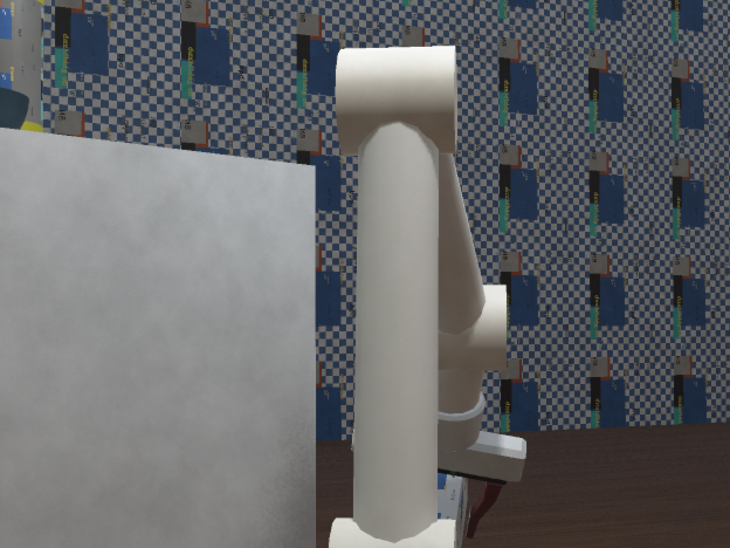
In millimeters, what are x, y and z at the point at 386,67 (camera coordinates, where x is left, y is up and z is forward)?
(-14, 137, 727)

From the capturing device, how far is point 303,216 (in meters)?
0.952

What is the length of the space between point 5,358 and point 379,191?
292 mm

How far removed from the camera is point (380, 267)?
71.2 centimetres

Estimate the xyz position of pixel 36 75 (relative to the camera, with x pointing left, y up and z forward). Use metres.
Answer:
(0.292, 0.176, 0.983)

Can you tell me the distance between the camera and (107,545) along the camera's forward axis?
0.819 meters

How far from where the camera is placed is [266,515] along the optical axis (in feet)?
2.999

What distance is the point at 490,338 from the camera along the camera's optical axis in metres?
0.882

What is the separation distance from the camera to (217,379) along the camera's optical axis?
88.8 centimetres

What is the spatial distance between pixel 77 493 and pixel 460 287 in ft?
1.072

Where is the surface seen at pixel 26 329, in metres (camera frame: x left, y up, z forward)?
(0.242, -0.040, 0.786)

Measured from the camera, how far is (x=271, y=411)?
922 millimetres

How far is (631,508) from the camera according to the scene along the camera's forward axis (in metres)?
2.150

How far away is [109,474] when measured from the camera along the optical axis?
0.823 metres
